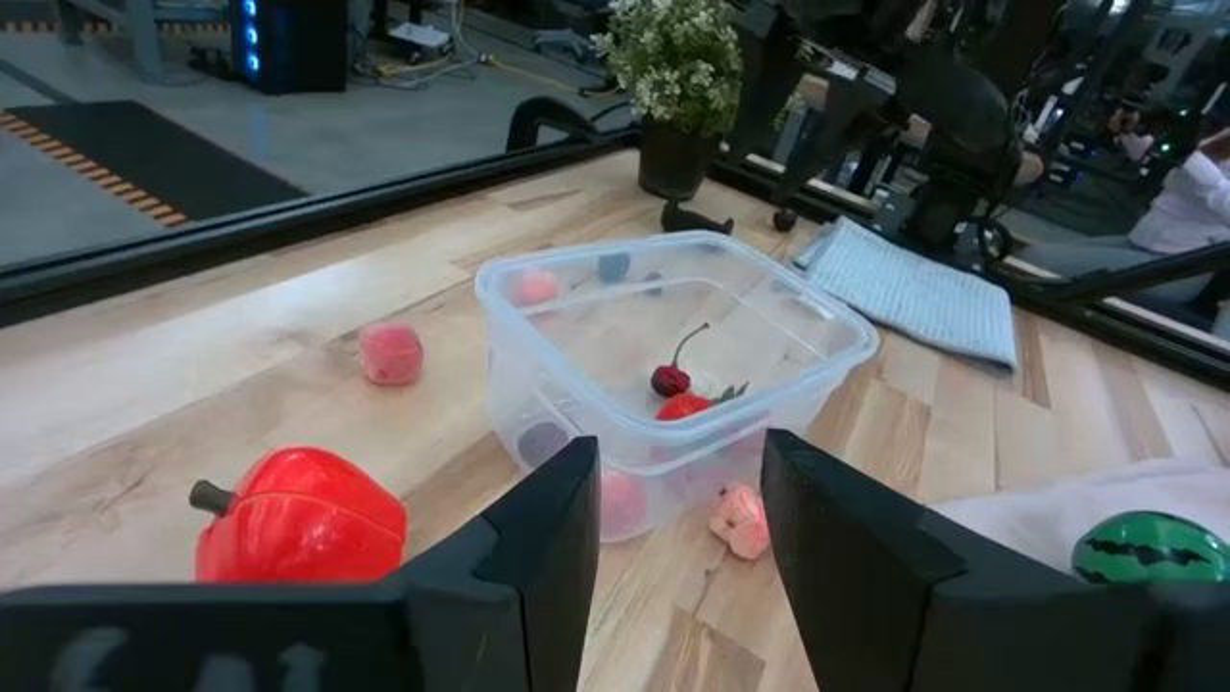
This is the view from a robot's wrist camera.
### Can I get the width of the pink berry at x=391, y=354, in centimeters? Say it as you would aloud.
three centimetres

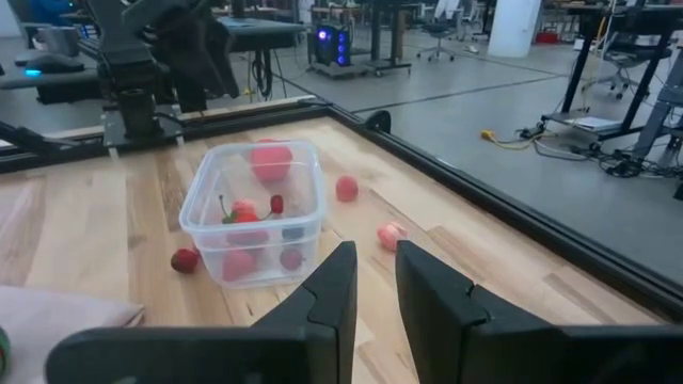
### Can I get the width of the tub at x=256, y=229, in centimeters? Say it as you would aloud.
twelve centimetres

